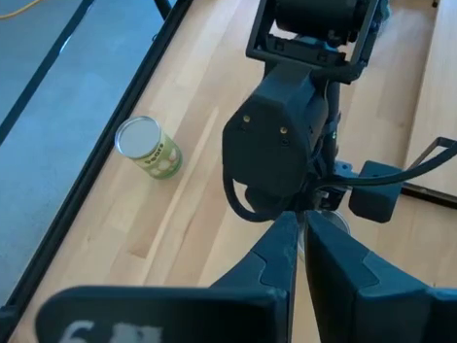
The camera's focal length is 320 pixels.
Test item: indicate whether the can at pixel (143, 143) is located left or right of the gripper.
Left.

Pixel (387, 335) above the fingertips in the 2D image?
No.

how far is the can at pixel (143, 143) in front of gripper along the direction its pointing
13.5 in.

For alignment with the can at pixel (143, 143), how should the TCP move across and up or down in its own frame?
7.5 in to the left; 2.4 in down.

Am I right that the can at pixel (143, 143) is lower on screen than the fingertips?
No.

